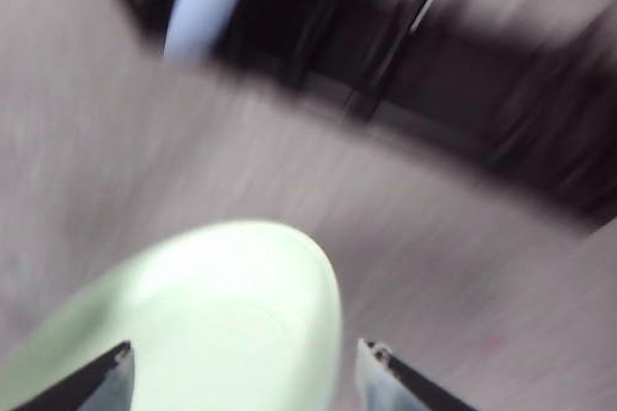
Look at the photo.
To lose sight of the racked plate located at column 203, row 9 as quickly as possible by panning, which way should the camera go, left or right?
right
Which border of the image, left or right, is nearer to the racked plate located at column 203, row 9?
left
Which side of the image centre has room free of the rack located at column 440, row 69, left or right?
left
